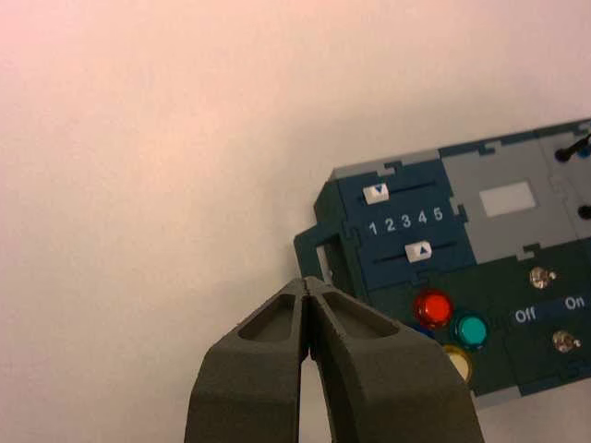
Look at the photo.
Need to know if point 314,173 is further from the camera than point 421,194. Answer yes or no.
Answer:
Yes
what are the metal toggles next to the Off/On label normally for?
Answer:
switching something on or off
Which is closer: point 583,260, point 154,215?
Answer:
Point 583,260
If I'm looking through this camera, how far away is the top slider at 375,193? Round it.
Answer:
About 33 cm
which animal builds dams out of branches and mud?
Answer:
a beaver
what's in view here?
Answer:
A dark task board with sliders, coloured buttons and metal toggle switches on a pale surface, plus the dark gripper fingers at the bottom.
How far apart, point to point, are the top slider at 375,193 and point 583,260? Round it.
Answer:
About 19 cm
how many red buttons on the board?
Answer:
There is one red button.
